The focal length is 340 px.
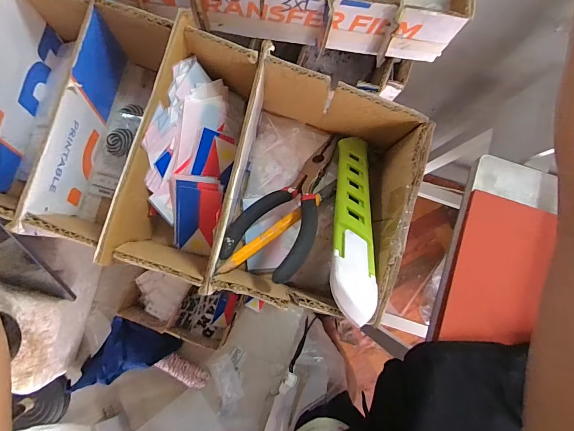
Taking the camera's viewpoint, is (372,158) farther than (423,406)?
No

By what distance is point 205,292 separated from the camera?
21.2cm

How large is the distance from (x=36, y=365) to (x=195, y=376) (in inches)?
8.88

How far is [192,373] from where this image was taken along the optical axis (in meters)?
0.560

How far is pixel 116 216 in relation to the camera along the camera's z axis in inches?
8.18

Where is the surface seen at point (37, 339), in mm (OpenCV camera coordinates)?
(-349, 173, 470)

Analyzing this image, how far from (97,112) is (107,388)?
52.0 centimetres

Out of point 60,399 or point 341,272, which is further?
point 60,399

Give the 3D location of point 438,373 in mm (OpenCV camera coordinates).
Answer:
(211, 219, 467)

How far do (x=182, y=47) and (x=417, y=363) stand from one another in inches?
19.88

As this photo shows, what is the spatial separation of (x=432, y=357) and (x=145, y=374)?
19.22 inches

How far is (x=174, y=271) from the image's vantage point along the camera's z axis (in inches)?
8.29

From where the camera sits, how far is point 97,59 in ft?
0.804

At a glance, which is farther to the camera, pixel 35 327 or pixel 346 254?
pixel 35 327

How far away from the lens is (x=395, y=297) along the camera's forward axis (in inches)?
55.76

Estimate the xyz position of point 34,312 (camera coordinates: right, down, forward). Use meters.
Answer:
(-0.355, 0.136, 0.471)

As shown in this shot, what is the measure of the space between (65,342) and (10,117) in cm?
40.3

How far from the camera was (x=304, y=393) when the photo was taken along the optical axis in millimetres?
807

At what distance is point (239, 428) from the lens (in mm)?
568

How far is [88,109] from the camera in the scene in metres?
0.249

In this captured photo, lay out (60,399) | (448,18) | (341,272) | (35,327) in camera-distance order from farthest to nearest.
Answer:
1. (60,399)
2. (35,327)
3. (448,18)
4. (341,272)

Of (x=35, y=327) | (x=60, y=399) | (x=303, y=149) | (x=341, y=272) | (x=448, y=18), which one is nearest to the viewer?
(x=341, y=272)

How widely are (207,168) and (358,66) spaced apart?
0.302m
